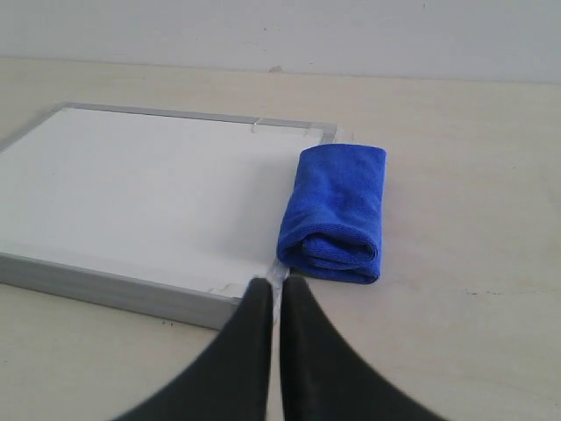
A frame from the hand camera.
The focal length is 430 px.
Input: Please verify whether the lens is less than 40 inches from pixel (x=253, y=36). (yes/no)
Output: yes
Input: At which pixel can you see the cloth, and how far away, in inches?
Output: (x=337, y=210), 14.3 inches
